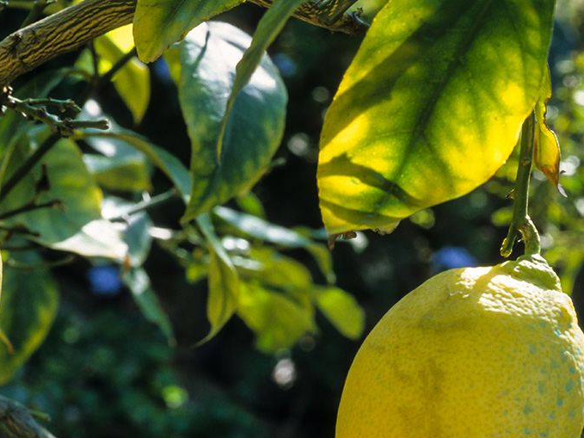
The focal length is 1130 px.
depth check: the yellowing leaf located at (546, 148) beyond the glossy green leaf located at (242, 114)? no
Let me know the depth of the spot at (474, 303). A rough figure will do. The spot at (474, 303) sits about 34cm away.
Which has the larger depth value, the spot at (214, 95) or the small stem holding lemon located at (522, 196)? I think the spot at (214, 95).
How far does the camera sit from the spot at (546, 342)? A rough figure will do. Roughly 34cm.
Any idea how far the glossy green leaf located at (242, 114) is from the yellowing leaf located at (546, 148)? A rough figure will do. They're about 14cm apart.
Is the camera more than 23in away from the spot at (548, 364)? no
